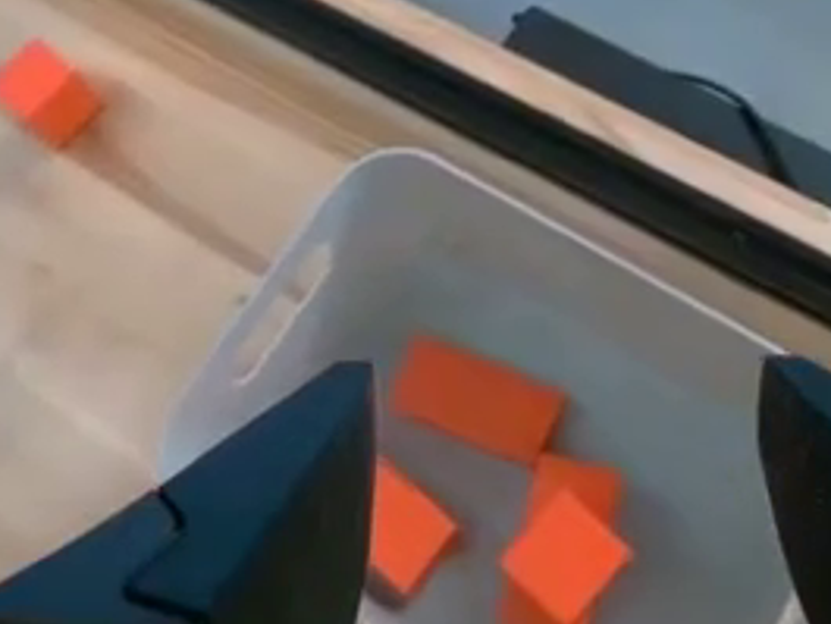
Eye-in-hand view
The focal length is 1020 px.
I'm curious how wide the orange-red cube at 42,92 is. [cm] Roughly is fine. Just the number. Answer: 5
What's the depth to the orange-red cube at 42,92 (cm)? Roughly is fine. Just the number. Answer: 44
